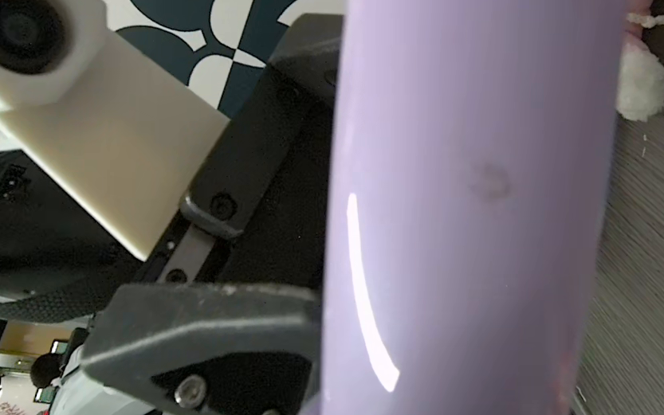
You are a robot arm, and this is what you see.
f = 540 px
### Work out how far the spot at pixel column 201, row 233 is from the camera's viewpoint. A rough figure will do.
Roughly 18 cm.

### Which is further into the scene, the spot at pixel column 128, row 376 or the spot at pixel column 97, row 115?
the spot at pixel column 97, row 115

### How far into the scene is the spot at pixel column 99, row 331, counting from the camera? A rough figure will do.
The spot at pixel column 99, row 331 sits about 15 cm away.

